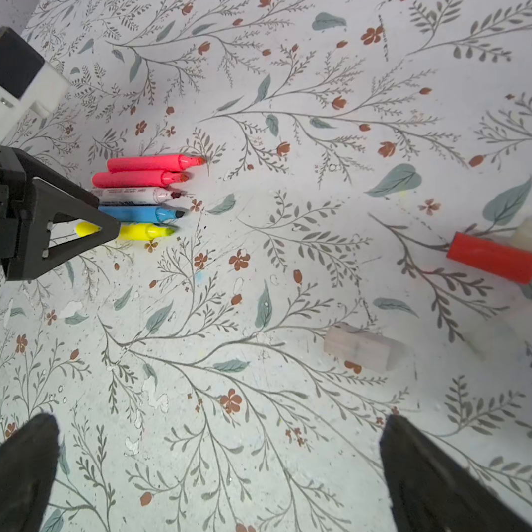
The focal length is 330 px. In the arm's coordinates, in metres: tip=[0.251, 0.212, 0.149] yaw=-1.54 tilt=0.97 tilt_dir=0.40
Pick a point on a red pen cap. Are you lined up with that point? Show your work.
Red pen cap: at (513, 263)
Spot straight below the gripper: (320, 413)
Gap right in the picture ~ 0.111 m
Gap up in the picture ~ 0.068 m
Picture right, in the arm's axes = (cos(yaw), sin(yaw)) = (cos(-1.54), sin(-1.54)) = (0.031, -1.000)
Picture up, in the arm's axes = (-sin(yaw), cos(yaw)) = (1.000, 0.031)
Move = gap right * picture right + gap up * picture up = 0.111 * (0.031, -1.000) + 0.068 * (1.000, 0.031) = (0.071, -0.109) m
Goal = tip + move = (0.251, 0.212) + (0.071, -0.109) = (0.322, 0.103) m
Distance to move = sqrt(0.071**2 + (-0.109)**2) = 0.130 m
Lined up (within 0.02 m)? 0.130 >= 0.02, so no
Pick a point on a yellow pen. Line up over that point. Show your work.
Yellow pen: at (132, 231)
Spot straight below the gripper: (320, 413)
Gap right in the picture ~ -0.149 m
Gap up in the picture ~ 0.142 m
Picture right, in the arm's axes = (cos(yaw), sin(yaw)) = (cos(-1.54), sin(-1.54)) = (0.031, -1.000)
Picture up, in the arm's axes = (-sin(yaw), cos(yaw)) = (1.000, 0.031)
Move = gap right * picture right + gap up * picture up = -0.149 * (0.031, -1.000) + 0.142 * (1.000, 0.031) = (0.137, 0.153) m
Goal = tip + move = (0.251, 0.212) + (0.137, 0.153) = (0.388, 0.365) m
Distance to move = sqrt(0.137**2 + 0.153**2) = 0.205 m
Lined up before the move (within 0.02 m)? 0.205 >= 0.02, so no
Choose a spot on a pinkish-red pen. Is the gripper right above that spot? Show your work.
Pinkish-red pen: at (156, 162)
Spot straight below the gripper: (320, 413)
Gap right in the picture ~ -0.125 m
Gap up in the picture ~ 0.204 m
Picture right, in the arm's axes = (cos(yaw), sin(yaw)) = (cos(-1.54), sin(-1.54)) = (0.031, -1.000)
Picture up, in the arm's axes = (-sin(yaw), cos(yaw)) = (1.000, 0.031)
Move = gap right * picture right + gap up * picture up = -0.125 * (0.031, -1.000) + 0.204 * (1.000, 0.031) = (0.200, 0.131) m
Goal = tip + move = (0.251, 0.212) + (0.200, 0.131) = (0.451, 0.343) m
Distance to move = sqrt(0.200**2 + 0.131**2) = 0.239 m
Lined up (within 0.02 m)? 0.239 >= 0.02, so no
